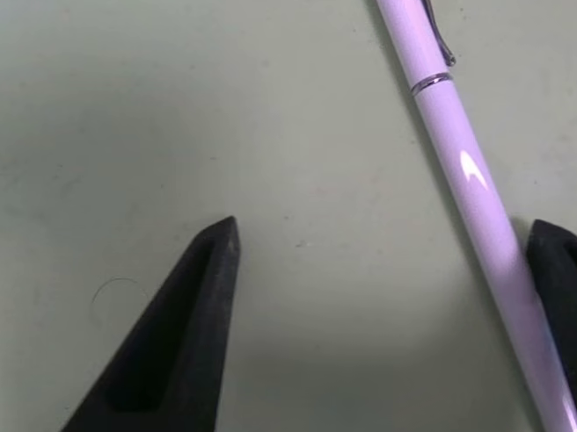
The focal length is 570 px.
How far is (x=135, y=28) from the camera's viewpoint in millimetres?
138

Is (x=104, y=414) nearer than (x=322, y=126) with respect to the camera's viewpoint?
Yes

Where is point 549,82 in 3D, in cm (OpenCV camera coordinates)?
(5.9, -3.0, 12.6)

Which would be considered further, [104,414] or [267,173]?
[267,173]

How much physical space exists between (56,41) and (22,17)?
0.41 inches

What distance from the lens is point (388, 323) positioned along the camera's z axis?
0.402 feet

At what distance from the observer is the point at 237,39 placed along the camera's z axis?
0.442 feet

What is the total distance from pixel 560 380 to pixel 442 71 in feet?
0.23

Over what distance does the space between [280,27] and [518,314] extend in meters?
0.08

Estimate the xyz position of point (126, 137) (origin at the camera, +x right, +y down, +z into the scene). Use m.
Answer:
(-0.037, -0.018, 0.134)

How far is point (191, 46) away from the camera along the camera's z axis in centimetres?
13.6

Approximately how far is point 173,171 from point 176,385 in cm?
6.3

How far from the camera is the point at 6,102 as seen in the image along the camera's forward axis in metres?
0.14

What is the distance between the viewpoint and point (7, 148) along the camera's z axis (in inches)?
5.39

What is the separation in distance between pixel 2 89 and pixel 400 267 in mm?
101

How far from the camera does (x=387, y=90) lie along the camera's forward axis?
0.13m

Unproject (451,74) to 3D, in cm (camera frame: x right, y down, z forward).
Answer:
(3.7, -3.2, 12.8)

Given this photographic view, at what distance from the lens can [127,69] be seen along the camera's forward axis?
0.448 feet

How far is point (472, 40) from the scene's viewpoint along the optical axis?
129 millimetres

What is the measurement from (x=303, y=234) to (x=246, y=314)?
2.2cm
